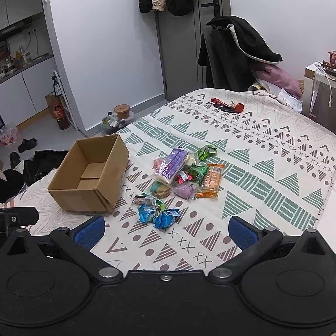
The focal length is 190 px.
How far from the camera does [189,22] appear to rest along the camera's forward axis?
119.2 centimetres

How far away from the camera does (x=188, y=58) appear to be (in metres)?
1.437

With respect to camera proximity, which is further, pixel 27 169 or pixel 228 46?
pixel 27 169

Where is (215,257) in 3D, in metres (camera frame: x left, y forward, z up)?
(-0.087, 0.317, -0.163)

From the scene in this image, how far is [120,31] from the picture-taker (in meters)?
1.254

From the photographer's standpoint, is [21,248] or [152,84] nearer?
[21,248]

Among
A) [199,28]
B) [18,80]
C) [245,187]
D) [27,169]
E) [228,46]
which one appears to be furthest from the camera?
[18,80]

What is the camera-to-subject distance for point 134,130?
0.696m

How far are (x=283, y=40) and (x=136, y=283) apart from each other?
1277 millimetres

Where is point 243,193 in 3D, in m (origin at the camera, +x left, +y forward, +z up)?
(-0.173, 0.419, -0.059)

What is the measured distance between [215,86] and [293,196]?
0.734 m

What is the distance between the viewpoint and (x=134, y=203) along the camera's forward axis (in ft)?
1.452

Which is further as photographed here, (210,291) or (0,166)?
(0,166)

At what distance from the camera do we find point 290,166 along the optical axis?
459 millimetres

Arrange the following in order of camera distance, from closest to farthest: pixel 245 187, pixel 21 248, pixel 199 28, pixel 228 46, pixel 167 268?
pixel 21 248 → pixel 167 268 → pixel 245 187 → pixel 228 46 → pixel 199 28

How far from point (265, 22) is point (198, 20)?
0.531m

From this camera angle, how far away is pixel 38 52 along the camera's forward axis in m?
1.957

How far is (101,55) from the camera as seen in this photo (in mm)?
1274

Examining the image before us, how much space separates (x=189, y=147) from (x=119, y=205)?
269 mm

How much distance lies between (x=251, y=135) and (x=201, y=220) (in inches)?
14.47

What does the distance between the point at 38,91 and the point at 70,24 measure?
137.3 centimetres

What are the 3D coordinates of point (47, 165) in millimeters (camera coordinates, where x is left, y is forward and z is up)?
(721, 991, 16)

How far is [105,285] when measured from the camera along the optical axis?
0.050 meters
